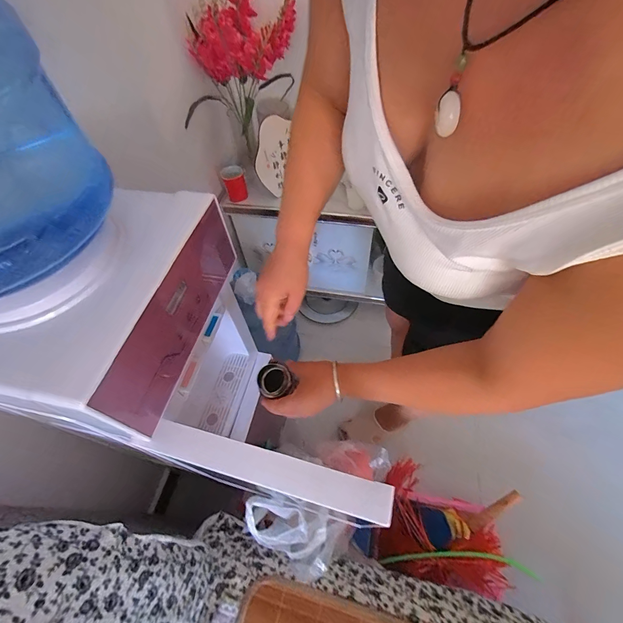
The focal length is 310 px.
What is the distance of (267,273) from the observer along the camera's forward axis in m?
0.460

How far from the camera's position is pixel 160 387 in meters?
0.371

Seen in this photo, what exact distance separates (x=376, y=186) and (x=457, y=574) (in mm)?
1024

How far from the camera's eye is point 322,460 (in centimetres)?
78.4

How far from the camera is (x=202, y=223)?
402mm

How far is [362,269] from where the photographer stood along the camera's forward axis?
125.3 cm

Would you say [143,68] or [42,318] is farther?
[143,68]

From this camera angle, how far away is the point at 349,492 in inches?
12.85

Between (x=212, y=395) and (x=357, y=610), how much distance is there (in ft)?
1.581

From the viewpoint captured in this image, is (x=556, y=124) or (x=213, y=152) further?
(x=213, y=152)

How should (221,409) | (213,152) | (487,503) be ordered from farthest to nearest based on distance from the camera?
(213,152) → (487,503) → (221,409)

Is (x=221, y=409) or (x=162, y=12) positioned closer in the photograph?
(x=221, y=409)

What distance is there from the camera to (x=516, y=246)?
197mm

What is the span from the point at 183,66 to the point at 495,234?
107.6cm

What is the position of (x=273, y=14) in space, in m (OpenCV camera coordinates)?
(-0.107, -0.830, 0.877)

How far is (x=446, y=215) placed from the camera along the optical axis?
0.252 meters

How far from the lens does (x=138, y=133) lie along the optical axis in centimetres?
83.6

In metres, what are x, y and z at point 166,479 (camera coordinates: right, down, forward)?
(-0.470, 0.545, 1.009)

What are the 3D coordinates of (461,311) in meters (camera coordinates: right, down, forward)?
(0.302, 0.001, 0.634)

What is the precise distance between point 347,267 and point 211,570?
993 mm

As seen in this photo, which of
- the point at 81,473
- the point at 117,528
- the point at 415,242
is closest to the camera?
the point at 415,242

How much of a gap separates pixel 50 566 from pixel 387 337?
174.2 centimetres
